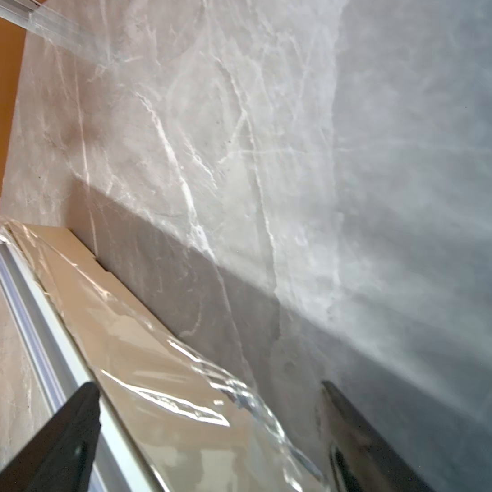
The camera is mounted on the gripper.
<question>Determine whether the plastic wrap at (204, 429) is within 3.5 cm of the end-effector fingertips.</question>
<answer>no</answer>
